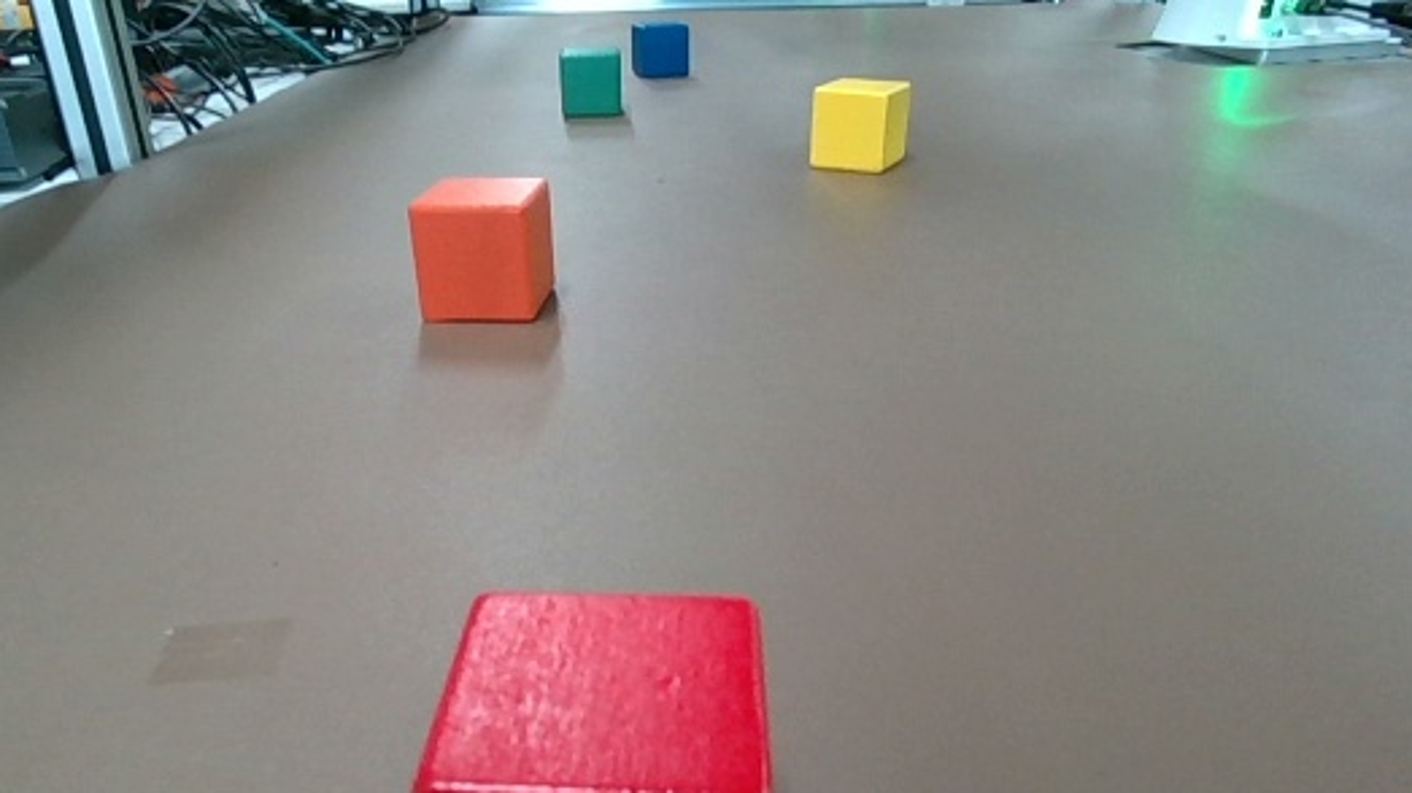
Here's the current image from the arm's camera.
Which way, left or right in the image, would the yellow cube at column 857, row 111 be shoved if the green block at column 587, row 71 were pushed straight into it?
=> right
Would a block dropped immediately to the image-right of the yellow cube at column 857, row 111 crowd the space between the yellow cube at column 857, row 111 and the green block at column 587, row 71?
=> no
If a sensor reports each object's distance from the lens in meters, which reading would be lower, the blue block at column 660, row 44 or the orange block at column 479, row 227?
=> the orange block
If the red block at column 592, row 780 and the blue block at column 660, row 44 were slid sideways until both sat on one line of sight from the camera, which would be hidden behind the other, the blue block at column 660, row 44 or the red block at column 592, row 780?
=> the blue block
